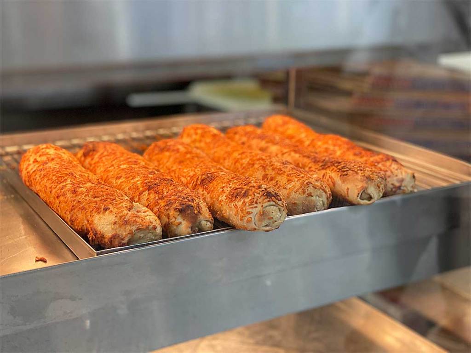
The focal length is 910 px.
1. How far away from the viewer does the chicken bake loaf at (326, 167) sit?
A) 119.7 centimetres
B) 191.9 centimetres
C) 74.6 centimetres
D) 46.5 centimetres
A
